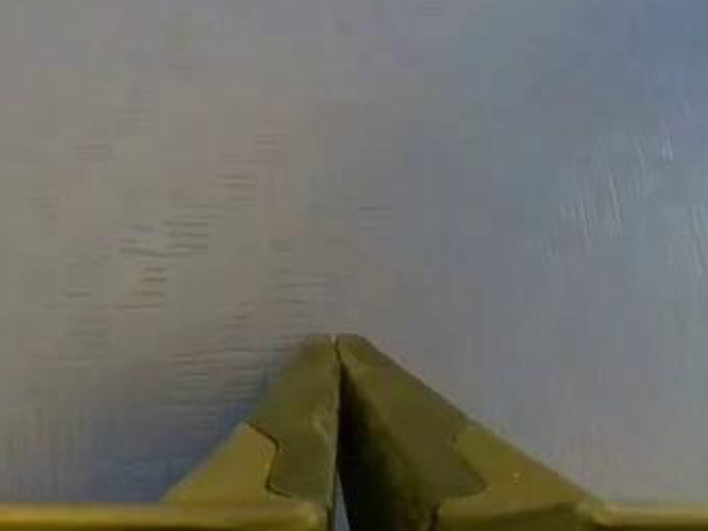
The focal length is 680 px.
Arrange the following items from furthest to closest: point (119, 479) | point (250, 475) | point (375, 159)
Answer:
point (375, 159), point (119, 479), point (250, 475)

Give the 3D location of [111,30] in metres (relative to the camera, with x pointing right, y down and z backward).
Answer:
(-0.039, -0.037, -0.102)

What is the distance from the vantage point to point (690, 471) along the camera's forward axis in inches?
4.56

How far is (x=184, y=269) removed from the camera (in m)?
0.10

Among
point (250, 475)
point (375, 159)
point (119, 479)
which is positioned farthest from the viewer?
point (375, 159)

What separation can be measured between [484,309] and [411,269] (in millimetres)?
13

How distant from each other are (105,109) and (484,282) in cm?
6.6

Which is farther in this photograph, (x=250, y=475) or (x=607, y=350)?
(x=607, y=350)

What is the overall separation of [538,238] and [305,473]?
0.224 feet

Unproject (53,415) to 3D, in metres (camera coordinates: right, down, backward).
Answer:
(-0.040, 0.020, -0.086)

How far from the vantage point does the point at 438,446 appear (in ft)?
0.23

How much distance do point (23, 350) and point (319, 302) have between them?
4.3cm

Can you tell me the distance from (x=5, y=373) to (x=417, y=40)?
0.09m

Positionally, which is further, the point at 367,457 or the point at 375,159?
the point at 375,159

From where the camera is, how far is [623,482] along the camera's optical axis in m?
0.11

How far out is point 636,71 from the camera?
13.2 cm

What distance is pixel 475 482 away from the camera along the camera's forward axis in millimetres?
64

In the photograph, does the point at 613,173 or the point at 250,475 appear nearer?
the point at 250,475

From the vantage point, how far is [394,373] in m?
0.09

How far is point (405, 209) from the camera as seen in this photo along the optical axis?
111mm

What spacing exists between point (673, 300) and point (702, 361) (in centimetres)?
1.1

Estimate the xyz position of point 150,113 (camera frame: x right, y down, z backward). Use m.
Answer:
(-0.032, -0.024, -0.102)

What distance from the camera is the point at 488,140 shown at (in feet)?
0.39
